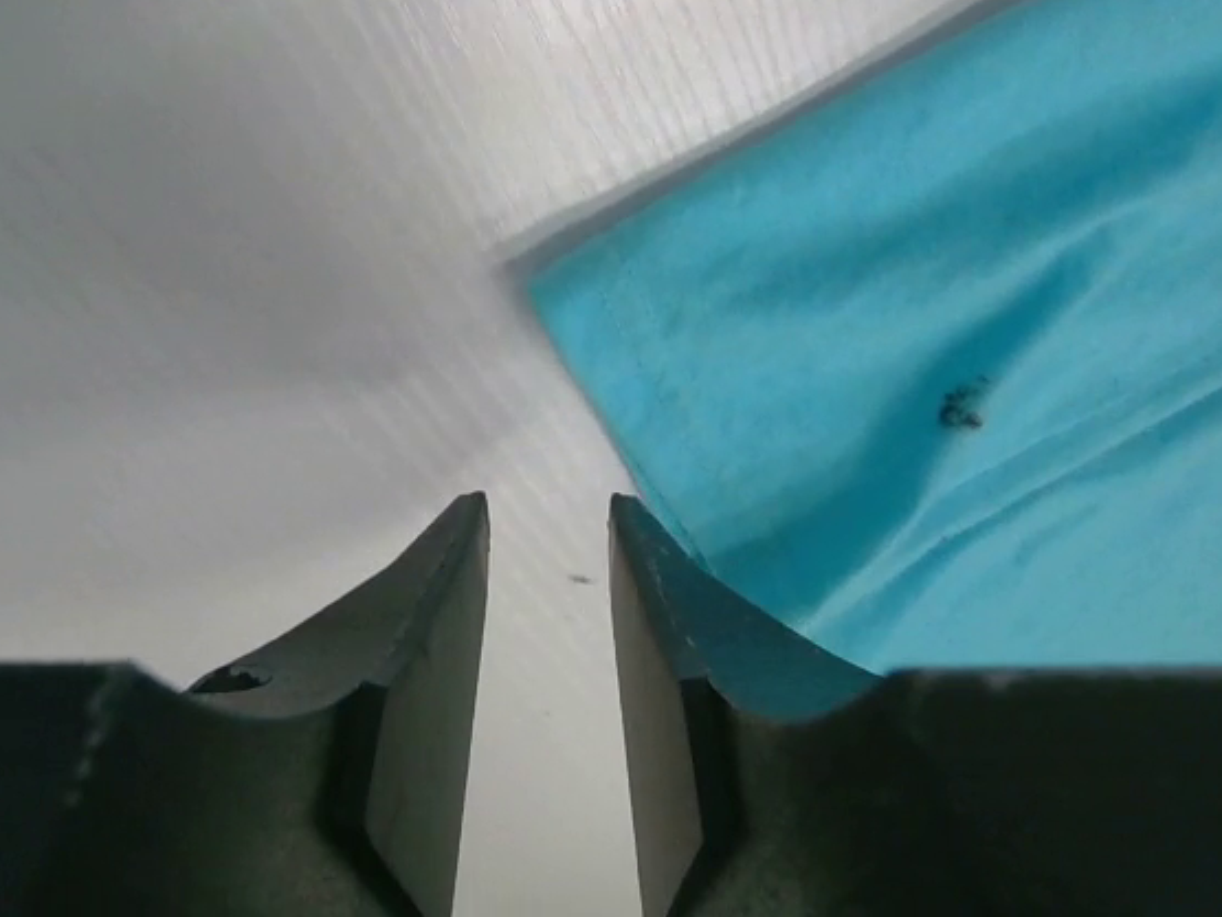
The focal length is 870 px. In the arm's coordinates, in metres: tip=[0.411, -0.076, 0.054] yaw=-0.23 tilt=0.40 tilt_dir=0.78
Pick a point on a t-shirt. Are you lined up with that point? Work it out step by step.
T-shirt: at (904, 350)
Going straight down, the gripper lands at: (508, 401)
Gap right in the image ≈ 0.088 m
Gap up in the image ≈ 0.004 m
Image right, in the arm's axes = (cos(yaw), sin(yaw)) = (cos(-0.23), sin(-0.23)) = (0.974, -0.228)
Image up, in the arm's axes = (-sin(yaw), cos(yaw)) = (0.228, 0.974)
Move = gap right × image right + gap up × image up = 0.088 × (0.974, -0.228) + 0.004 × (0.228, 0.974) = (0.087, -0.016) m
New position = tip + move = (0.411, -0.076) + (0.087, -0.016) = (0.498, -0.092) m
Distance to move = √(0.087² + (-0.016)²) = 0.088 m
Lined up (within 0.02 m)? 0.088 ≥ 0.02, so no
